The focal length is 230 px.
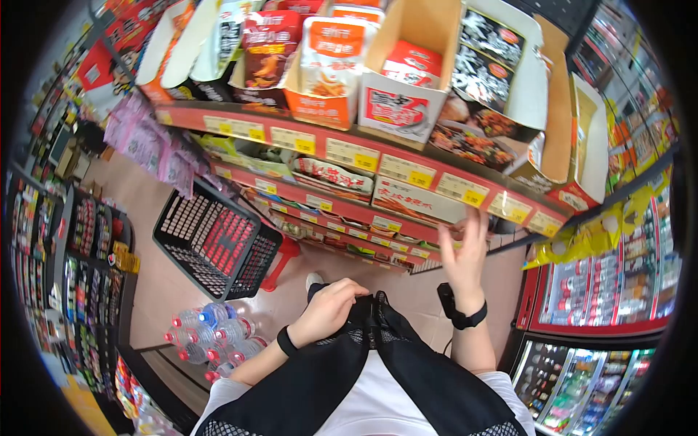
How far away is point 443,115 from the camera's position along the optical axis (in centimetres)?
17.4

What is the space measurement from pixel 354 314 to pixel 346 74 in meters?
0.407

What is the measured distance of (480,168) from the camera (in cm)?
21.1

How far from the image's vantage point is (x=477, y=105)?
0.139m

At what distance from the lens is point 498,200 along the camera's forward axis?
22.3cm

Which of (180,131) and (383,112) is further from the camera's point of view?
(180,131)

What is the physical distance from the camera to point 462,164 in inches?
8.47

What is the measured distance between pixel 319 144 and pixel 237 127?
12.7 centimetres

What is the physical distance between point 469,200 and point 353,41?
0.215 metres

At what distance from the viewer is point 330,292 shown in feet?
1.058

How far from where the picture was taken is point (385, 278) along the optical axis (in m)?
1.325

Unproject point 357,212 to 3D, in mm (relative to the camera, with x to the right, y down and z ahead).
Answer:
(21, 20, 479)

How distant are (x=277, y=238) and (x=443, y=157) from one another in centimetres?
81.2

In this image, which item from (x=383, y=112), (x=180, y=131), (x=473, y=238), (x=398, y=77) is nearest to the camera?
(x=383, y=112)

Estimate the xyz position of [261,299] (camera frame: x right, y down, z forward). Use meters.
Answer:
(-0.541, 0.603, 1.246)

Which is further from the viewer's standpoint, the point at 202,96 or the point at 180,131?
the point at 180,131

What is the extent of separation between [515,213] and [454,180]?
100 mm

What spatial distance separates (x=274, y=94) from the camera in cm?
20.9

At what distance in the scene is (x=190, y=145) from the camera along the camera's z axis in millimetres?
455

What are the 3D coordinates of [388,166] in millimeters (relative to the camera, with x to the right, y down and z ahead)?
(46, -41, 245)

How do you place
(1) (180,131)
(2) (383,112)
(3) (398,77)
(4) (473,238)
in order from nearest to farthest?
1. (2) (383,112)
2. (3) (398,77)
3. (4) (473,238)
4. (1) (180,131)

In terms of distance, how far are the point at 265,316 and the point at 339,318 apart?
45.95 inches

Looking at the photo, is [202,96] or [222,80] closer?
[222,80]
